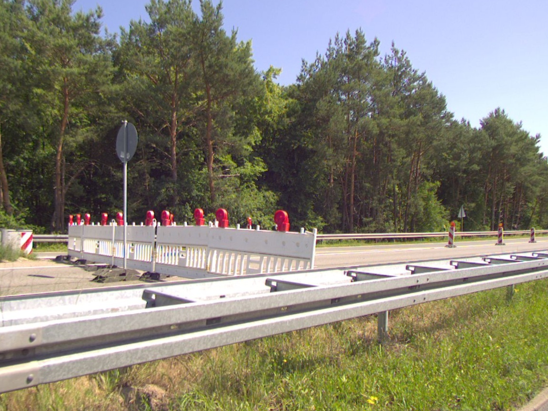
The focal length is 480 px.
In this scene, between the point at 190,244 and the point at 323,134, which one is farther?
the point at 323,134

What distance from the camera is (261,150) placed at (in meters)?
39.5

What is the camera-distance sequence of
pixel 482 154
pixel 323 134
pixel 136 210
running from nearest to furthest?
1. pixel 136 210
2. pixel 323 134
3. pixel 482 154

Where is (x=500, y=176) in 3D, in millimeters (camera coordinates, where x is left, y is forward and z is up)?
(-29221, 66557, 3515)

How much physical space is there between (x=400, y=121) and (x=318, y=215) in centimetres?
950

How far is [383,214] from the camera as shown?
45.7 metres

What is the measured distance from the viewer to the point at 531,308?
23.8 ft

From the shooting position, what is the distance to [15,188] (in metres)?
29.7

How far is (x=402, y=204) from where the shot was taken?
51201 millimetres

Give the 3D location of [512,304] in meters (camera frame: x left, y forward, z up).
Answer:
(-3.41, 7.29, -1.38)

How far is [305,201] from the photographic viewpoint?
39457 mm

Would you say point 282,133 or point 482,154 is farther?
point 482,154

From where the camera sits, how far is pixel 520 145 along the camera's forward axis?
60.4 m

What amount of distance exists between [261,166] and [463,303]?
31115 millimetres

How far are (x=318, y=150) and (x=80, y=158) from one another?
56.6 ft

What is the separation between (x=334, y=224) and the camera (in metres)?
41.7

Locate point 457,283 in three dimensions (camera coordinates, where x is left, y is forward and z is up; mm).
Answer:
(-2062, 5682, -861)

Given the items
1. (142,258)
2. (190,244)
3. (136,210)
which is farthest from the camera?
(136,210)

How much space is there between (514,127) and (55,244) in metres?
56.9

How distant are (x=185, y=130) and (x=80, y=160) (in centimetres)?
769

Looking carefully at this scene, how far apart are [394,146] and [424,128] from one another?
11.4ft

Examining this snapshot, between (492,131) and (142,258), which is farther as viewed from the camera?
(492,131)

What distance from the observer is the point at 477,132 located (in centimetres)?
5911
